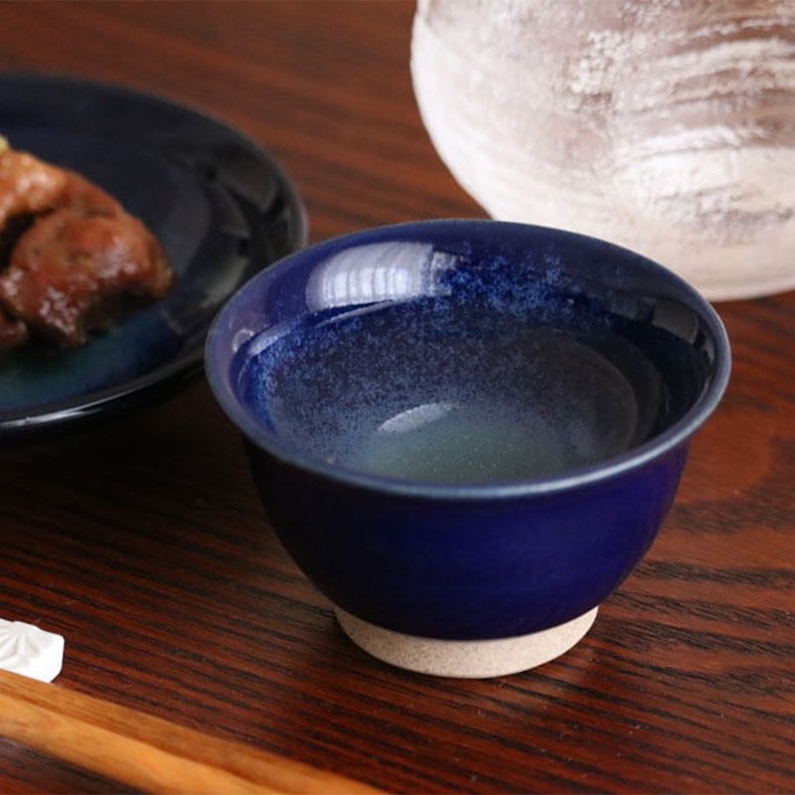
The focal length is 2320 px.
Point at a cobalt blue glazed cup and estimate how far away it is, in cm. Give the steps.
Position in the image: (468, 426)
Opposite edges: (238, 426), (703, 422)
Size in pixels = sqrt((703 - 238)^2 + (426 - 422)^2) = 465 px
Real size: about 7.0 cm
Depth = focal length * real size / size in pixels = 2320 * 7.0 / 465 = 34.9 cm
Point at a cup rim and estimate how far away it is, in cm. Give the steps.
Position in the image: (475, 489)
Opposite edges: (205, 370), (721, 394)
Size in pixels = sqrt((721 - 205)^2 + (394 - 370)^2) = 517 px
Real size: about 7.1 cm
Depth = focal length * real size / size in pixels = 2320 * 7.1 / 517 = 31.9 cm
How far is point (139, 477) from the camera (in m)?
0.384
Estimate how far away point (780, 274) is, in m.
0.424
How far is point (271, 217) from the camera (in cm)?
43.5
